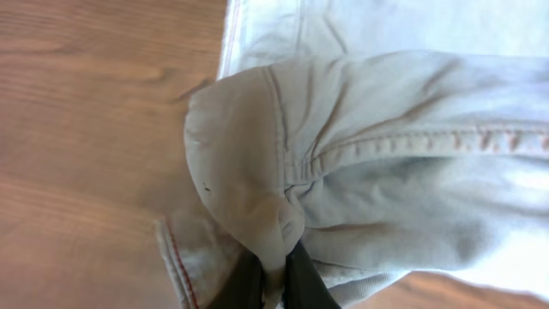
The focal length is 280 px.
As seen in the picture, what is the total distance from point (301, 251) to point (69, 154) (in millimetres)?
241

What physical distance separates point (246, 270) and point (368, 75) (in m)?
0.172

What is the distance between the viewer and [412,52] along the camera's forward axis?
0.203 m

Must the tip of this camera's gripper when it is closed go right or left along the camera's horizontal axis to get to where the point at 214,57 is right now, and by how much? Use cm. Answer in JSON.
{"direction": "left", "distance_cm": 4.7}

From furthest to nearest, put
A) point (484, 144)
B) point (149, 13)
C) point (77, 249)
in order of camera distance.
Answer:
point (77, 249) → point (149, 13) → point (484, 144)

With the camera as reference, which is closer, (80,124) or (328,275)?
(328,275)

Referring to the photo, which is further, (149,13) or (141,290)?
(141,290)

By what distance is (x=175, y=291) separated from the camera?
244mm

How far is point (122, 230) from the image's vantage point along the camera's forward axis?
0.240m

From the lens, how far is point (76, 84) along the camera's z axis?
0.227m

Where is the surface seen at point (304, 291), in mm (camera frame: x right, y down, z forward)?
(6, 30, 61)

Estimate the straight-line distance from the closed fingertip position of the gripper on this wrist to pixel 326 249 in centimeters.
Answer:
11.1

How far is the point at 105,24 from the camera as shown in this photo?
8.64 inches

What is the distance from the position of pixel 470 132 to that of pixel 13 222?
38.0 centimetres

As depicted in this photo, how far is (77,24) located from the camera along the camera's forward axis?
221 mm

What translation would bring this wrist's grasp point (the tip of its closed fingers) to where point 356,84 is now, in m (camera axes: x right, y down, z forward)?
(0.058, -0.084, 0.101)

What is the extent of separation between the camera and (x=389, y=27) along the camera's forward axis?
0.204m

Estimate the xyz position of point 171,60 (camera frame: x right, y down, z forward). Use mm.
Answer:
(-82, -75, 219)

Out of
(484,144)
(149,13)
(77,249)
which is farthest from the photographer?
(77,249)

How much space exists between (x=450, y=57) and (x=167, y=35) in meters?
0.214

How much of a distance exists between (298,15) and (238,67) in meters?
0.060

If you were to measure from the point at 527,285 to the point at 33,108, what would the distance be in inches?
16.79

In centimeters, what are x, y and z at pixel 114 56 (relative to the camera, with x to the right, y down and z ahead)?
(-13.0, -8.0, 22.2)

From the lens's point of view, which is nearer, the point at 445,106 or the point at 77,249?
the point at 445,106

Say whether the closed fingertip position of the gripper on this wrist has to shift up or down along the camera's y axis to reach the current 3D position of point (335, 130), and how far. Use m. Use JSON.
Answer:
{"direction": "up", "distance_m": 0.051}

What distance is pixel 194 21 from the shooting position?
0.214m

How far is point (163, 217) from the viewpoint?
0.236m
